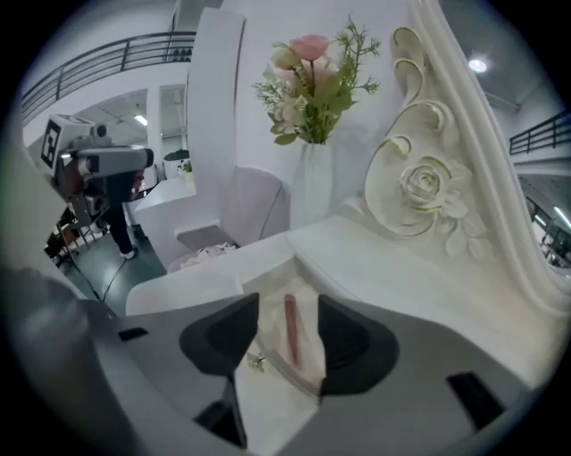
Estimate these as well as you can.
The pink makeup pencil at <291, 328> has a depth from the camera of 15.1 centimeters.
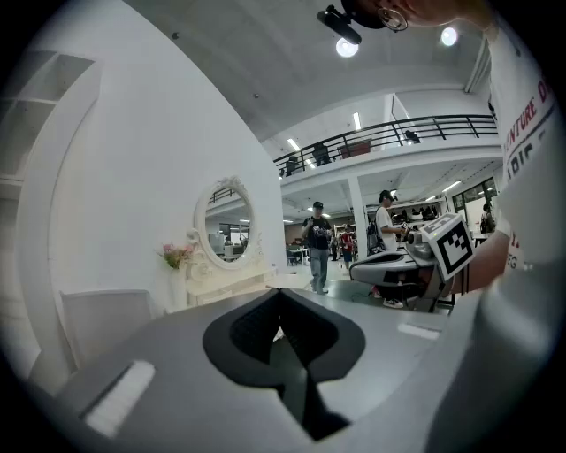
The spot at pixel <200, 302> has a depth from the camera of 54.3 centimeters.
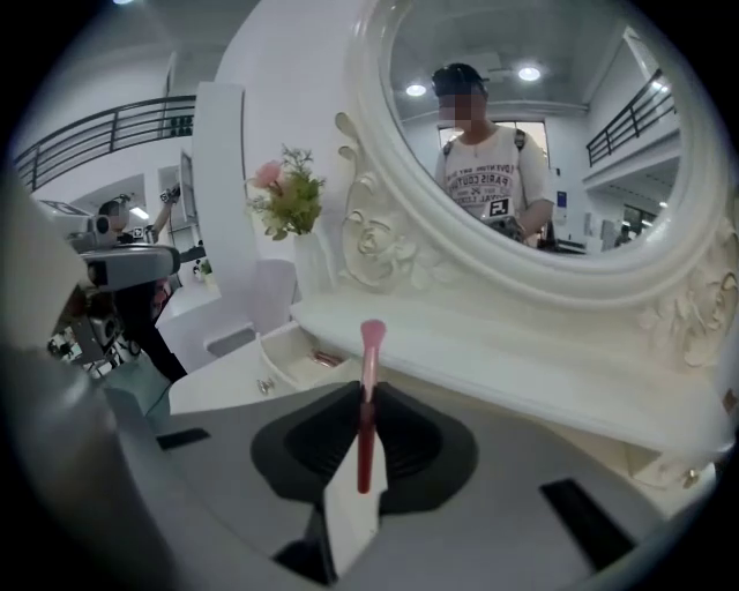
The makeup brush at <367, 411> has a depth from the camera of 9.9 centimeters.
